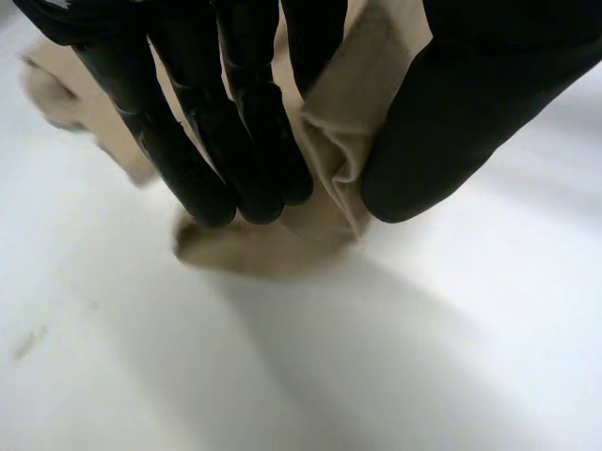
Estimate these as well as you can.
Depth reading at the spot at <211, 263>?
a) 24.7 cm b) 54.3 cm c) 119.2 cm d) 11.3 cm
a

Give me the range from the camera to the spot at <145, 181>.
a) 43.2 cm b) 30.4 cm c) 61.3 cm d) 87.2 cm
b

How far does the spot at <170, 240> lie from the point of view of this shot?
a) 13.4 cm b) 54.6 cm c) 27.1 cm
c

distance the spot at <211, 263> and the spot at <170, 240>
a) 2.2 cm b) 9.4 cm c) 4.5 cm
c

